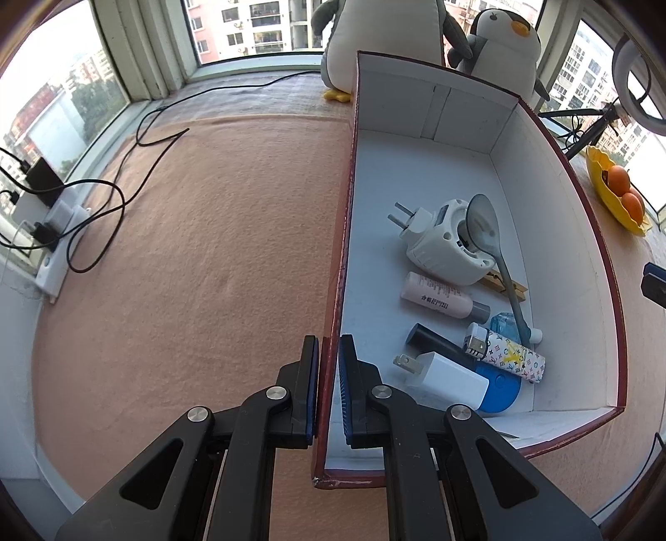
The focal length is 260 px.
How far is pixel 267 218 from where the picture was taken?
0.22m

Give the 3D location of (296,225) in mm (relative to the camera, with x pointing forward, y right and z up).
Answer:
(215, -27, 44)

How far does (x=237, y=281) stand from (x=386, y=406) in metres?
0.16

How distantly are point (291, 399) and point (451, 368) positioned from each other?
0.10 meters

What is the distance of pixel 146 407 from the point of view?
0.498 feet

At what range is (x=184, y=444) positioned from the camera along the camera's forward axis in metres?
0.05

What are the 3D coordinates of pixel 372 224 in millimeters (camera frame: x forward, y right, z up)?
(214, 38, 45)

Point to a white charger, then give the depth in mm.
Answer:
(448, 377), 134 mm

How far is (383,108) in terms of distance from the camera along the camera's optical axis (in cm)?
23.9

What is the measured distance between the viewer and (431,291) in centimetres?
17.1

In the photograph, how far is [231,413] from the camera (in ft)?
0.23

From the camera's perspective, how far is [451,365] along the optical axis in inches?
5.38

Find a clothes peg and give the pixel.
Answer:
[518, 288]

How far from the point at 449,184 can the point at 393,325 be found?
0.17 m

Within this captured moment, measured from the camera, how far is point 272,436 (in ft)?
0.21

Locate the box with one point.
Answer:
(339, 266)

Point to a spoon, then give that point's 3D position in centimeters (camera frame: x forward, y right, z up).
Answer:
[485,233], at (15.0, 10.8, 3.0)

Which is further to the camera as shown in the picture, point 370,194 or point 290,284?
point 370,194

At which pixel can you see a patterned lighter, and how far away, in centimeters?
(506,352), 14.7 centimeters

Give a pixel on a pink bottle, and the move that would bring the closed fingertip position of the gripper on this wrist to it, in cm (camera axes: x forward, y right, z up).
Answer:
(437, 296), offset (4.0, 7.8, 2.1)

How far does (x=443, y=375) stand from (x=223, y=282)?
173mm

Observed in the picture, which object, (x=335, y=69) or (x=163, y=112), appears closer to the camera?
(x=335, y=69)

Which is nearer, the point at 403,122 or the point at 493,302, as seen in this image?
the point at 493,302
